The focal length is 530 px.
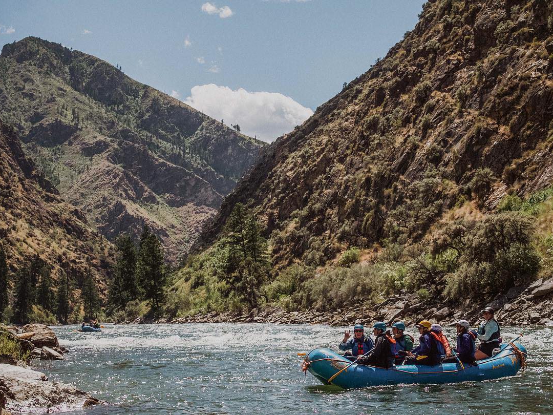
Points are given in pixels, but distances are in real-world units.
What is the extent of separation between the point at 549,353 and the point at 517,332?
621 cm

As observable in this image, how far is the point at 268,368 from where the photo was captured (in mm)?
17824

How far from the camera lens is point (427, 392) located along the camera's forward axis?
12.8m

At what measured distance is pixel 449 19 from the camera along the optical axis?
2601 inches

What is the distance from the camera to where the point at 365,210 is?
59966mm

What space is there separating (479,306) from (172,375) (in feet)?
67.6

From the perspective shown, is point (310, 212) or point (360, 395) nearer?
point (360, 395)

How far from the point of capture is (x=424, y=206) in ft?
166

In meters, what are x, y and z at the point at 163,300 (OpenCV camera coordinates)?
(-16.08, 13.30, 76.82)

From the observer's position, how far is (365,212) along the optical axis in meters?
59.5

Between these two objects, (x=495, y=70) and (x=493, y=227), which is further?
(x=495, y=70)

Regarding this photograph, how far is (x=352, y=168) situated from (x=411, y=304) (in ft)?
123

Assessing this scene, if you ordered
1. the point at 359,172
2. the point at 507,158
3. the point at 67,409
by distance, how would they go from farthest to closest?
the point at 359,172 > the point at 507,158 > the point at 67,409

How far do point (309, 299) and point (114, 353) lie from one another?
27.6m

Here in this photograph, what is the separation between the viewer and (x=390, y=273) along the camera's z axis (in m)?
39.8

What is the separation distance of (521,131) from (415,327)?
24145 millimetres

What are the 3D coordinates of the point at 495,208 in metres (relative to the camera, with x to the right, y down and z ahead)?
(17.67, 0.07, 41.77)

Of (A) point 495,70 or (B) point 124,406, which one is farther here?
(A) point 495,70

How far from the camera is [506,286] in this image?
3082 cm

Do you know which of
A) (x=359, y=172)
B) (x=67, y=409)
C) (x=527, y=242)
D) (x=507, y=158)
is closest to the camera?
(x=67, y=409)

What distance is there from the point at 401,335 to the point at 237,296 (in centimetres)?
4805

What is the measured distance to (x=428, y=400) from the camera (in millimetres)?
11818

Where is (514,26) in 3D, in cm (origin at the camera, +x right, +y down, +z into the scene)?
(2443, -1850, 5304)
